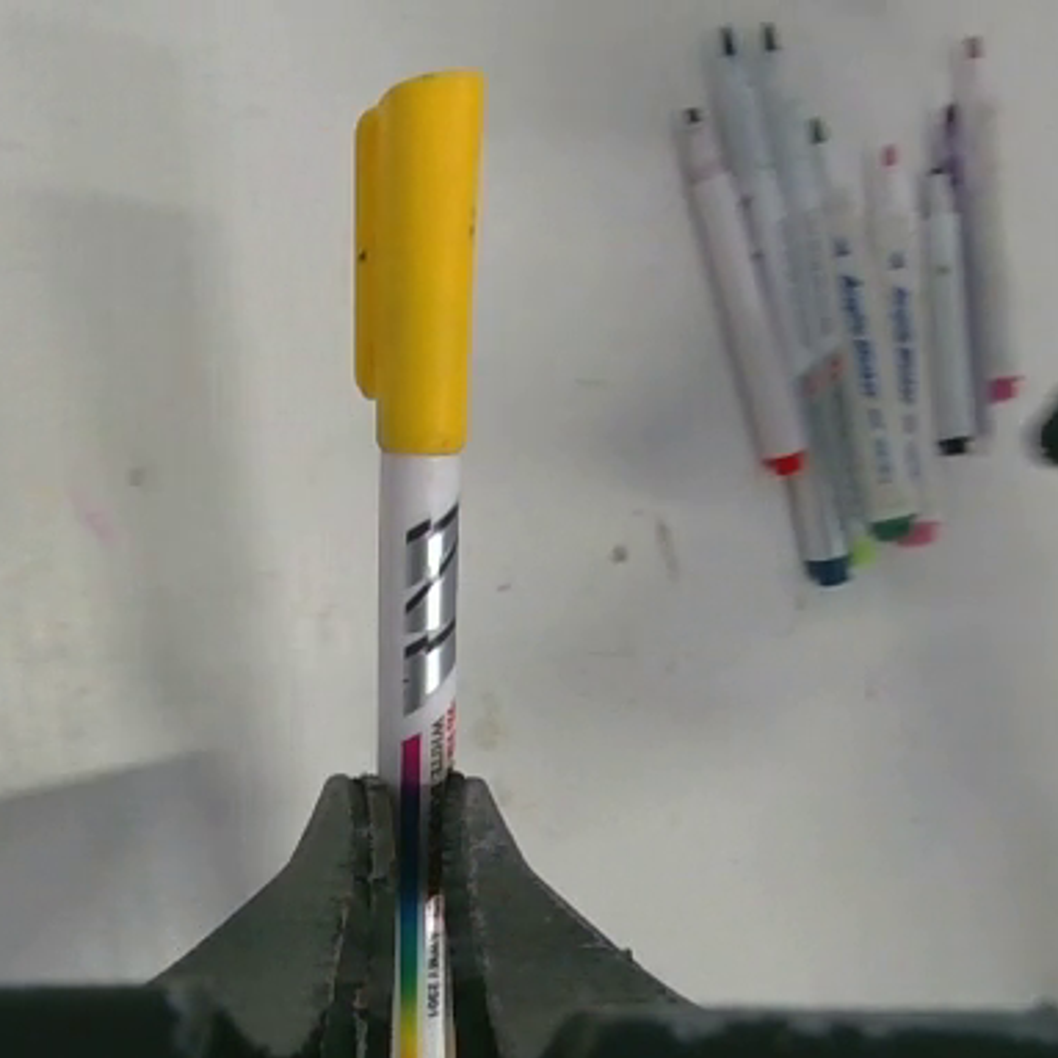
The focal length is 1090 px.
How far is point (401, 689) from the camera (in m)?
0.136
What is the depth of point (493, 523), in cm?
20.8
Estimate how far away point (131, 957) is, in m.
0.161
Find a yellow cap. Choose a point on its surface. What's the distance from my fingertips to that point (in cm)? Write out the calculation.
Where the fingertips would meet: at (424, 805), depth ≈ 14.9 cm
Yellow cap: at (418, 136), depth ≈ 11.8 cm
Ahead = object depth - fingertip depth = 11.8 - 14.9 = -3.1 cm
Right of the fingertips ≈ -0.1 cm
Down from the fingertips ≈ -7.7 cm
Distance = √(ahead² + right² + down²) = √((-3.1)² + (-0.1)² + (-7.7)²) = 8.3 cm
